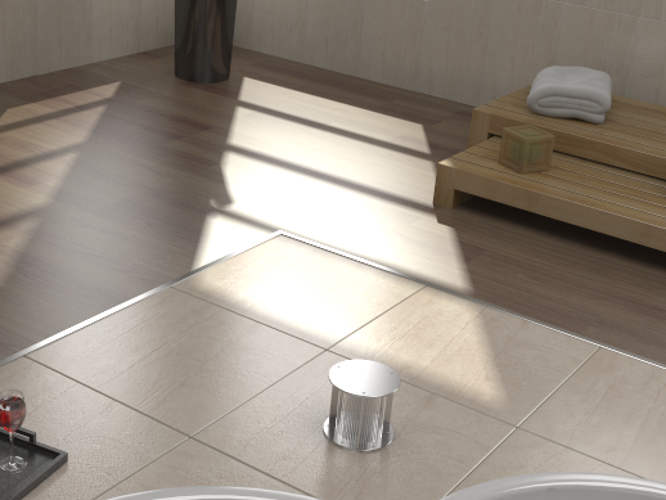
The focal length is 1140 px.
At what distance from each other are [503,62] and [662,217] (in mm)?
1488

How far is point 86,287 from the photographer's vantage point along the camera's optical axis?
2.92m

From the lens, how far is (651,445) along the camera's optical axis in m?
2.48

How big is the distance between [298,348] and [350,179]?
1.22 metres

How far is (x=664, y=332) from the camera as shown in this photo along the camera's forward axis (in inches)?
118

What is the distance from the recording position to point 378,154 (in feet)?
13.5

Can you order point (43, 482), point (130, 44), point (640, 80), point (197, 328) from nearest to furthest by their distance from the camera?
point (43, 482) < point (197, 328) < point (640, 80) < point (130, 44)

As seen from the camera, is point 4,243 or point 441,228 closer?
point 4,243

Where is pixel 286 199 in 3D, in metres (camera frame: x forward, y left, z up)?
(3.62, 0.15, 0.16)

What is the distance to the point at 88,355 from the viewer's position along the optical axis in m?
2.61

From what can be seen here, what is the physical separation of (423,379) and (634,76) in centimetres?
220

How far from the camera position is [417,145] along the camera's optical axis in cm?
424

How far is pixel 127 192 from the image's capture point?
3555 millimetres

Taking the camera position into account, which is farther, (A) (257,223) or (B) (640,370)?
(A) (257,223)

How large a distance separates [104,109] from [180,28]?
604mm

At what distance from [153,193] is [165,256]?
478 mm

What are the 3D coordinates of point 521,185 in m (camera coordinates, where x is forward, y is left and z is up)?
(3.52, -0.58, 0.20)

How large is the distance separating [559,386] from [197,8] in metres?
2.58

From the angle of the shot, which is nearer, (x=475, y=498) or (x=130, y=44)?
(x=475, y=498)

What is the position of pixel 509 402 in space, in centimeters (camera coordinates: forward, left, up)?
(259, -40, -34)

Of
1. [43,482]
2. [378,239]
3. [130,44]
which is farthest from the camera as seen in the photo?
[130,44]

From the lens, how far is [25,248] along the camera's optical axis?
3.10 m

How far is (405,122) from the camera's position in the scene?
4.50 metres
